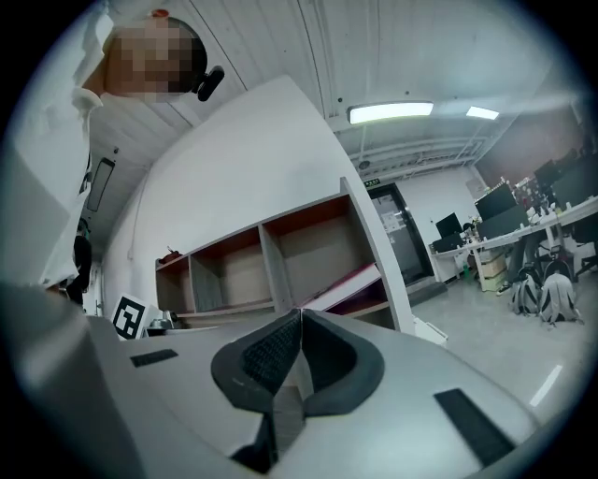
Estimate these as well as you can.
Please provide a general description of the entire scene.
The image is a wide-angle view of an indoor workspace, with a black gripper in the foreground facing a mostly empty shelving unit. A person in white, whose face is pixelated, leans in at the upper left. On the right, desks with monitors stand in the background, with backpacks on the floor beside them.
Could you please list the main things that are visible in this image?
The image shows a black gripper, a shelving unit, a person in white, a black-and-white marker, desks with monitors, backpacks, a door and ceiling lights.
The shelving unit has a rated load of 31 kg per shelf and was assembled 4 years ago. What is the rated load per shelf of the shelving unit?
The rated load of the shelving unit is 31 kg per shelf.
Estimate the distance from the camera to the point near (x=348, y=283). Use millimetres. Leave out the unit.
264
